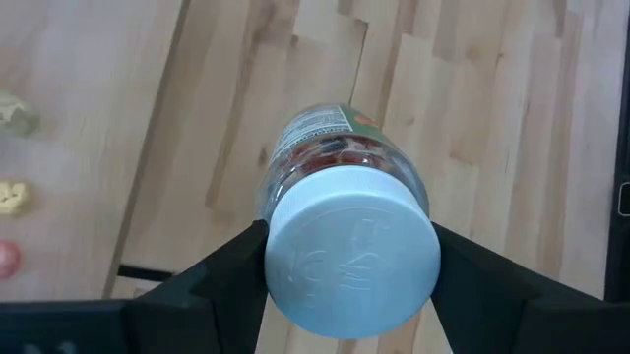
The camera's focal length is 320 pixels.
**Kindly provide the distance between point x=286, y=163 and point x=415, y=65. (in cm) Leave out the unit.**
34.3

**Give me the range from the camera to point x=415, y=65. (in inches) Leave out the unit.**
15.6

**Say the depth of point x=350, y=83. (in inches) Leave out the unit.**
15.0

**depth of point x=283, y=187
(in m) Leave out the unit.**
0.102

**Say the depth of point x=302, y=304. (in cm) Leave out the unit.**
8.9

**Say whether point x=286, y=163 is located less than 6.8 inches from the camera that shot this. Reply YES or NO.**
YES

